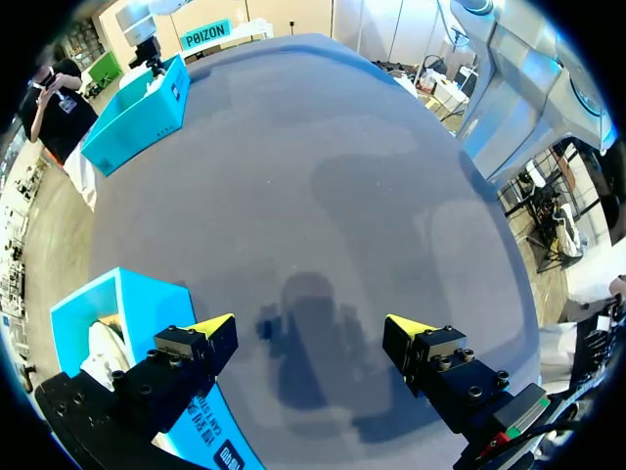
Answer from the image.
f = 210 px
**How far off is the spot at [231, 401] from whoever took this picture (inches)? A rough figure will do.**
8in.

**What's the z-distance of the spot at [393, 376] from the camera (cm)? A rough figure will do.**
23cm.

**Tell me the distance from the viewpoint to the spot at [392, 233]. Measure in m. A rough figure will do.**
0.30m.

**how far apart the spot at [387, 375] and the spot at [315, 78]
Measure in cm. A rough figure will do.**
69cm.

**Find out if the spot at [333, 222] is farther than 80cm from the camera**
No.

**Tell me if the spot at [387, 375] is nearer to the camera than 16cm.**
No.

